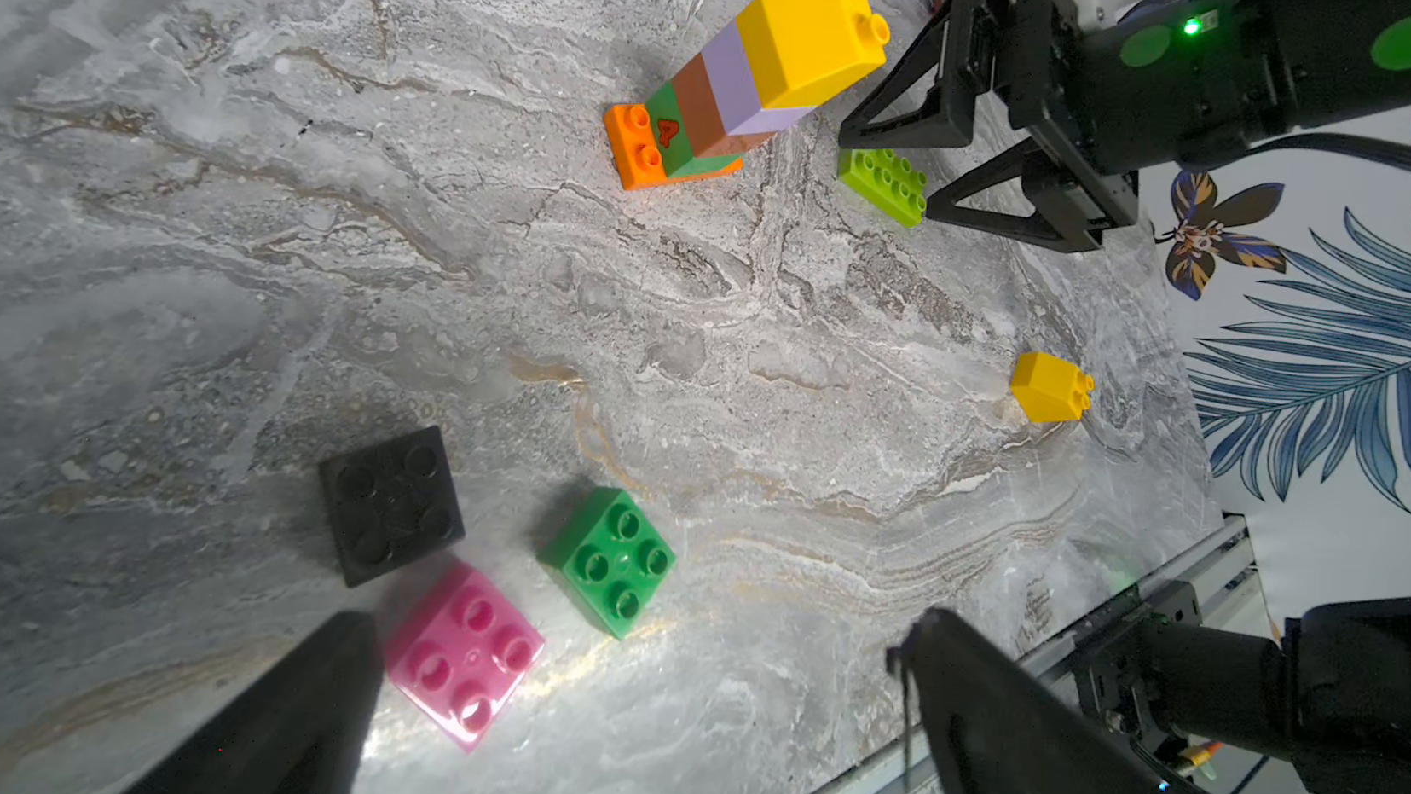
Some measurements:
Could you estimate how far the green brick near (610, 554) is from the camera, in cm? Depth: 18.8 cm.
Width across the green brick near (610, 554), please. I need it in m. That'd be about 0.037 m.
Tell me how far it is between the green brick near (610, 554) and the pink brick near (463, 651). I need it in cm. Around 5.0 cm.
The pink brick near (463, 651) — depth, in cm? It's roughly 16.1 cm from the lens.
